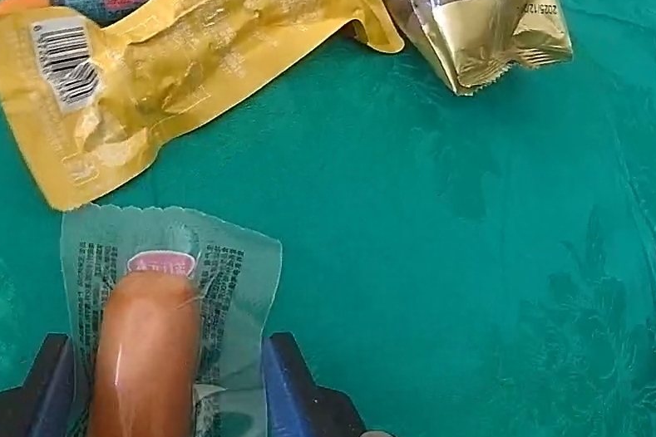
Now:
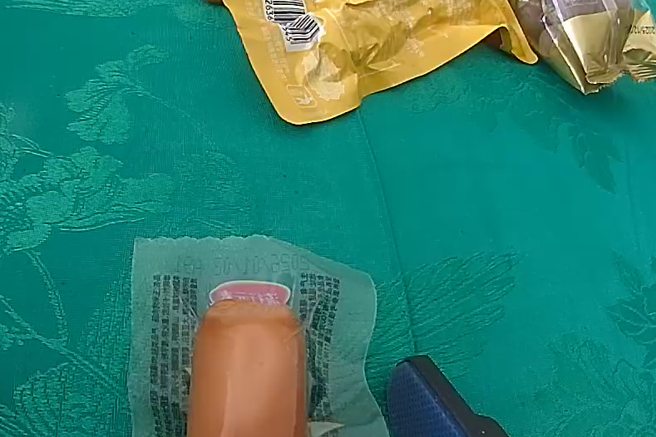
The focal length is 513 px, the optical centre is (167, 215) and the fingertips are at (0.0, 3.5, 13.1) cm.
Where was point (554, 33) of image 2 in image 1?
[423, 19]
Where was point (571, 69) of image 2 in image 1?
[443, 65]
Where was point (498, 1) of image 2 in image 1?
out of view
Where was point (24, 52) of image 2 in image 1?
out of view
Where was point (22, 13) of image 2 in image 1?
out of view
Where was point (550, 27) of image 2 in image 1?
[419, 11]
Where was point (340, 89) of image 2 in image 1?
[126, 150]
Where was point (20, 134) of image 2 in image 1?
out of view
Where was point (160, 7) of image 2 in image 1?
out of view
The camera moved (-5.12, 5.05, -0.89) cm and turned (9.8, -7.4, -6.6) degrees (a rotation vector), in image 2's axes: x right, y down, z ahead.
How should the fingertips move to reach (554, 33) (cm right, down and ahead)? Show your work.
Same point in image 1: (423, 19)
Lens distortion: too large to triangulate
Depth by eye ≈ 17.2 cm
Right of the camera ≈ 17.6 cm
Down from the camera ≈ -8.3 cm
From the fingertips = (right, down, depth) - fingertips = (17.6, -8.3, 17.2) - (0.0, 3.5, 13.1) = (17.6, -11.8, 4.1) cm
Between the fingers? no
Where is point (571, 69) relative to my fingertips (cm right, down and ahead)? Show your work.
Same point in image 1: (443, 65)
Lens distortion: too large to triangulate
Depth by eye ≈ 17.0 cm
Right of the camera ≈ 18.2 cm
Down from the camera ≈ -6.6 cm
From the fingertips = (right, down, depth) - fingertips = (18.2, -6.6, 17.0) - (0.0, 3.5, 13.1) = (18.2, -10.1, 3.9) cm
Between the fingers? no
